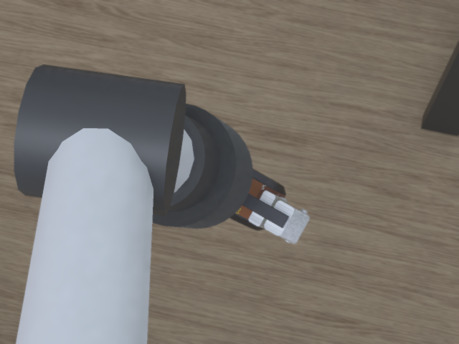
1. Between the surface at (74, 61) and the surface at (26, 177), how far is it? Answer in a sentence.
In the real scene, the surface at (26, 177) and the surface at (74, 61) are separated by 5.2 ft, point to point.
2. Between the surface at (13, 305) and the surface at (419, 121), how far is it? Answer in a sentence.
In the real scene, the surface at (419, 121) and the surface at (13, 305) are separated by 3.0 ft, point to point.
3. Between the surface at (123, 157) and the surface at (356, 89), how far is it? Answer in a sentence.
In the real scene, the surface at (356, 89) and the surface at (123, 157) are separated by 5.2 ft, point to point.
4. From where this photo was taken, how far away is the surface at (74, 61)? Answer in a sentence.
The camera sees the surface at (74, 61) at a depth of 6.2 ft.
